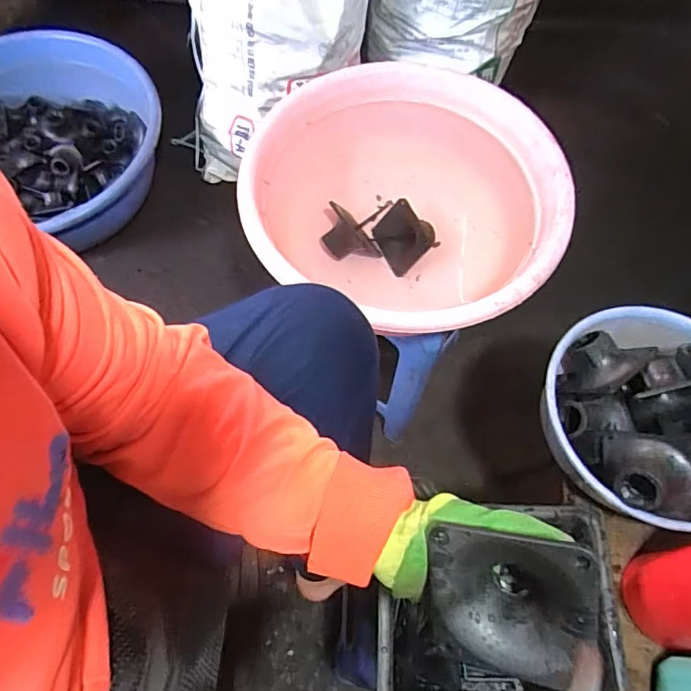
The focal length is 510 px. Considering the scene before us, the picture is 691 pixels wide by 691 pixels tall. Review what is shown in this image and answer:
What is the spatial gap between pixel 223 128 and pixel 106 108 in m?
0.37

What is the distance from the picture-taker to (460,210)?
774mm

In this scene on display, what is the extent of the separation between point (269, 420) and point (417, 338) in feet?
1.50

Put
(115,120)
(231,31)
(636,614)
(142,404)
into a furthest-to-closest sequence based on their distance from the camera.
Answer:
(115,120)
(231,31)
(636,614)
(142,404)

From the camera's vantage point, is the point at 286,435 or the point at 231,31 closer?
the point at 286,435

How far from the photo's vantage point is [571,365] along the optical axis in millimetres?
691

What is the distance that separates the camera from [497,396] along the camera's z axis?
1.26 meters

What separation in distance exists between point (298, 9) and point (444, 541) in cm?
108.4

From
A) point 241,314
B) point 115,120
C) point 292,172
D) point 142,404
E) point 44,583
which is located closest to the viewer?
point 44,583

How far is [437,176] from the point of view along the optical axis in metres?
0.79

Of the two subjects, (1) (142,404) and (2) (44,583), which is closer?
(2) (44,583)

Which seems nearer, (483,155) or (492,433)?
(483,155)

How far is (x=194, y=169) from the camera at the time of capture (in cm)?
140.5

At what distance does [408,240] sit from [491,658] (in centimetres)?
54.7

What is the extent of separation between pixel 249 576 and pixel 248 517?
639mm

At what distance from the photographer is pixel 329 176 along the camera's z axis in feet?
2.52

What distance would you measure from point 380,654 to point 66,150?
138.9 cm

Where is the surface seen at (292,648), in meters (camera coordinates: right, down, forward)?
(-0.101, 0.570, 0.929)

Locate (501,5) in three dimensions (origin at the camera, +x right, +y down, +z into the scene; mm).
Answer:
(345, -757, 1202)

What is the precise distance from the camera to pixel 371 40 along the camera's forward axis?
1.42 meters

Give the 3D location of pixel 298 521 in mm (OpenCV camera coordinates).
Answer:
(-32, 118, 335)

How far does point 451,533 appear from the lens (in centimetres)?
30.9

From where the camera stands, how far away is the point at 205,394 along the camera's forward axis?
327 mm
